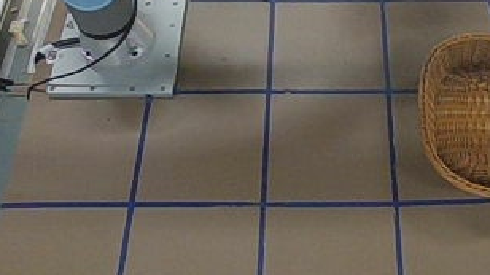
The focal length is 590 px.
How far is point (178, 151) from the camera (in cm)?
111.6
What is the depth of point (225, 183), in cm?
108.2
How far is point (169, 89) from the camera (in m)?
1.181
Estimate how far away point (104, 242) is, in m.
1.027
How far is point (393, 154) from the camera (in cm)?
110.7
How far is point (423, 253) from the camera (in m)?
1.013
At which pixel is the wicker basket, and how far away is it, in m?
(487, 113), 1.128 m
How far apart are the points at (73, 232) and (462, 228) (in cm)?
68.5
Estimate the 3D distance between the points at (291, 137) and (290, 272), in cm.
26.0
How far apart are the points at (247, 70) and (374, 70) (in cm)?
26.1
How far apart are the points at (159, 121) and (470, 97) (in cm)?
60.8
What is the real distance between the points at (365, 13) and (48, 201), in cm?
73.3
